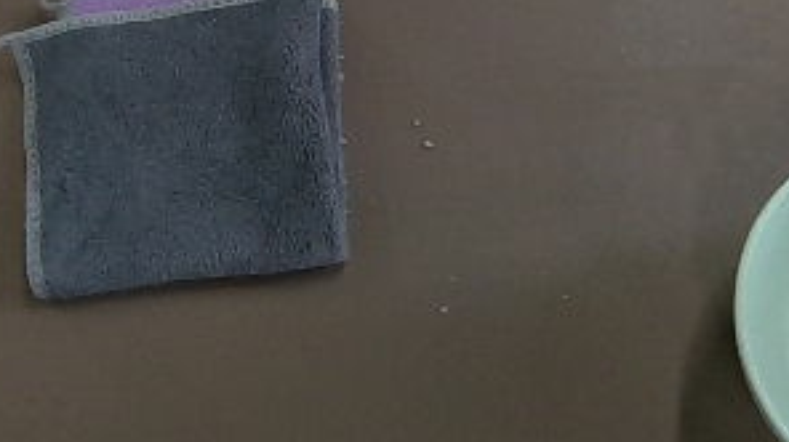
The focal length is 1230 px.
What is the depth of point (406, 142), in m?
0.499
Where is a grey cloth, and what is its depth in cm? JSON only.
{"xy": [182, 105], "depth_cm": 49.7}
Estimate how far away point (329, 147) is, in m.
0.484
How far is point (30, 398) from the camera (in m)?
0.463
